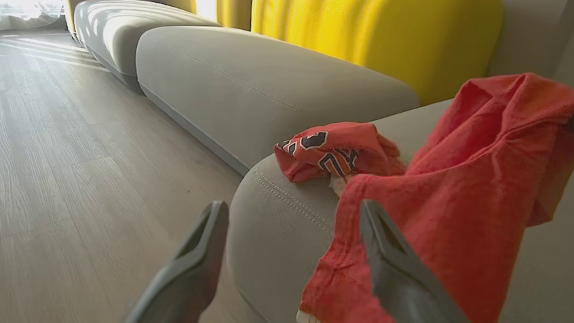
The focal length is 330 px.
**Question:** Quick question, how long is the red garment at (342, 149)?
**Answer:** About 17.1 cm, I think.

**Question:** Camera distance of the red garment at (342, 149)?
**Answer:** The red garment at (342, 149) sits about 42.5 cm away.

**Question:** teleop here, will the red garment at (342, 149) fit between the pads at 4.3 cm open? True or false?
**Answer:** False.

